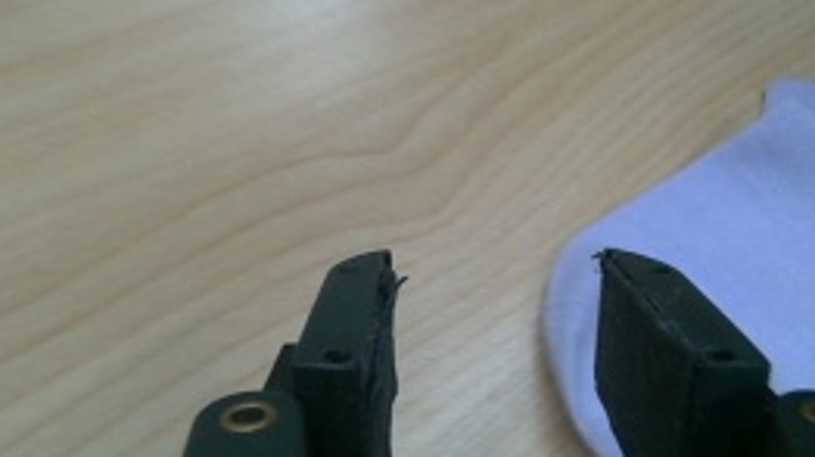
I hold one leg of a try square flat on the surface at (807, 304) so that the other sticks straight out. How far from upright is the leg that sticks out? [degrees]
1°.
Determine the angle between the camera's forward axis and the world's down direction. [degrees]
36°.
